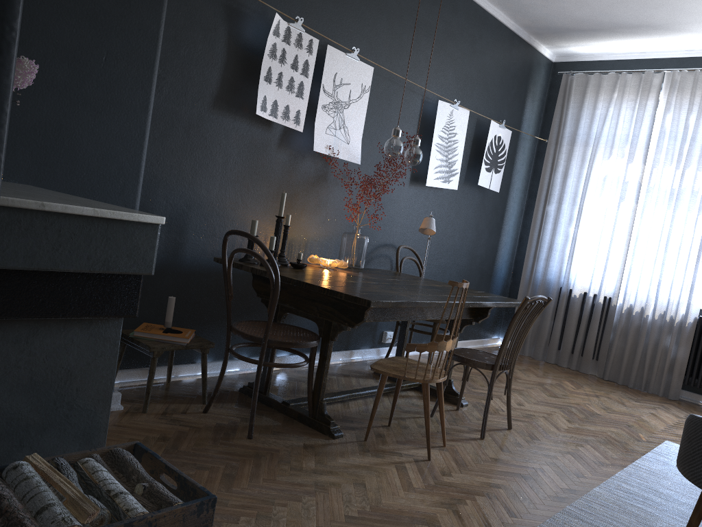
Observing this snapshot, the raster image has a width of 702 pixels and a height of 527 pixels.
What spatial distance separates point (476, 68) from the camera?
202 inches

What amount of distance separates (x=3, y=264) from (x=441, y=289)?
8.49 ft

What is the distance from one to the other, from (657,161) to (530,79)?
1.42 m

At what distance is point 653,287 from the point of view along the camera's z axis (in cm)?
526

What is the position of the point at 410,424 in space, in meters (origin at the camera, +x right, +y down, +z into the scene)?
(0.33, 0.83, 3.34)

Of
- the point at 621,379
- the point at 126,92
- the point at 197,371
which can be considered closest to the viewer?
the point at 126,92

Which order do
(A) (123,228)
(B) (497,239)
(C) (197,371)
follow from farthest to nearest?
(B) (497,239)
(C) (197,371)
(A) (123,228)

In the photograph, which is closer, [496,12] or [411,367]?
[411,367]

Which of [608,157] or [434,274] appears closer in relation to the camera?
[434,274]

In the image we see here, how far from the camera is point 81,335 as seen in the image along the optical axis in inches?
65.9

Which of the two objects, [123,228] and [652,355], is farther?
[652,355]

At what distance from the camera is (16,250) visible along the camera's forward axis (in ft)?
4.81

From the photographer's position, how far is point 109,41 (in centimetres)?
251

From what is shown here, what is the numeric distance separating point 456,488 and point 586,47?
4.69 meters

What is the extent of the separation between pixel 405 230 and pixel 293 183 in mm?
1288

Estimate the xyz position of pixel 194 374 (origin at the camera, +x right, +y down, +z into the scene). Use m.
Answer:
(-0.90, 0.58, 3.50)

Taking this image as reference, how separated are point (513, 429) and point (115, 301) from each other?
2606mm

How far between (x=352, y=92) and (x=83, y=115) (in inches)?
74.6

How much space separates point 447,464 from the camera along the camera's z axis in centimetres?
284

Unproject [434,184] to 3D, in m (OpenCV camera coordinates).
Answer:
(0.67, -0.70, 4.83)

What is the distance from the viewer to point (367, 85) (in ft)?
13.2

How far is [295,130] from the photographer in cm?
376

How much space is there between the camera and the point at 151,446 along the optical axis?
2494 mm
